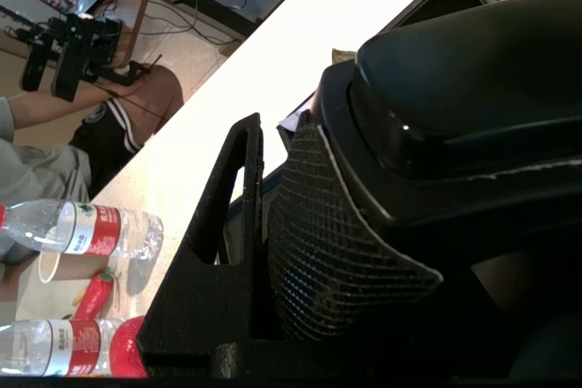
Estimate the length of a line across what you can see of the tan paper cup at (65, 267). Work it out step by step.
Actual size ≈ 10.0 cm
Edges: (38, 267), (105, 267)
Size in the image = 105 − 38 = 67 px
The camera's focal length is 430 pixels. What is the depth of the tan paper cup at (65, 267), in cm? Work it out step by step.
Distance from the camera = focal length × actual size ÷ size in the image = 430 × 10.0 ÷ 67 = 64.2 cm
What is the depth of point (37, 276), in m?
0.94
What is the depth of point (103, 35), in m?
1.07
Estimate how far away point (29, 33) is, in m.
1.31
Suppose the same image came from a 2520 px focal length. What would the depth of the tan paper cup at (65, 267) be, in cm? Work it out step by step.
Distance from the camera = focal length × actual size ÷ size in the image = 2520 × 10.0 ÷ 67 = 376.1 cm
